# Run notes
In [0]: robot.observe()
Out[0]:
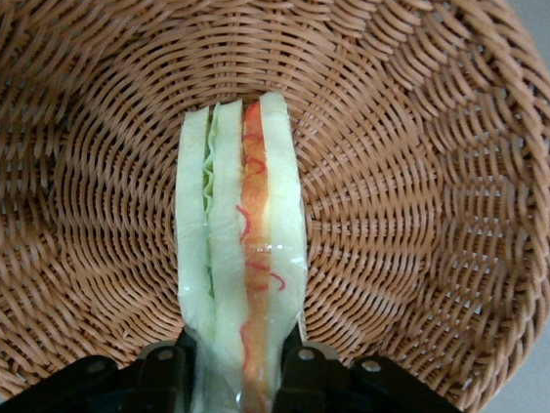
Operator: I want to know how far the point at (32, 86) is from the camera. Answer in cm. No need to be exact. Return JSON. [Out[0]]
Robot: {"result_cm": 18}
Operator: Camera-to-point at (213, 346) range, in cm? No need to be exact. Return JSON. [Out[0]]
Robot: {"result_cm": 13}
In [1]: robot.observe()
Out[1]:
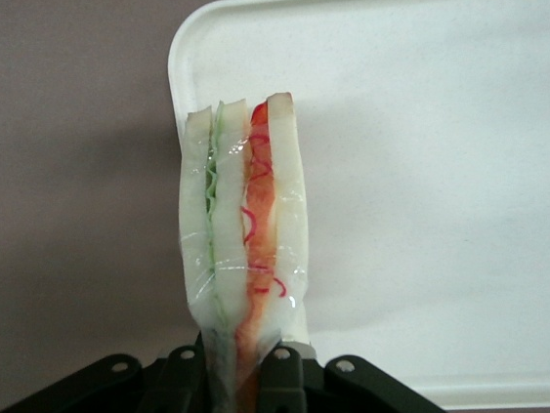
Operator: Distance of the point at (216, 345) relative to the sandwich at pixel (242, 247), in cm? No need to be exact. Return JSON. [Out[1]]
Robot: {"result_cm": 3}
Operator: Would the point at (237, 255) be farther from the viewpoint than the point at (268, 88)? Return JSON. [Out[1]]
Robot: {"result": false}
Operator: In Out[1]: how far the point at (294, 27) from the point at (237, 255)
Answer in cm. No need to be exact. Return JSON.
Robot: {"result_cm": 13}
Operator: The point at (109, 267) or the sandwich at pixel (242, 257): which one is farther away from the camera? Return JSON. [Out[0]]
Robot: {"result": "point at (109, 267)"}
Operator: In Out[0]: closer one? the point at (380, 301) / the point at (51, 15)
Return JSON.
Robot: {"result": "point at (51, 15)"}
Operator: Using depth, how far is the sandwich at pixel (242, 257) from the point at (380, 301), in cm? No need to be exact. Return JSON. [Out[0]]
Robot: {"result_cm": 12}
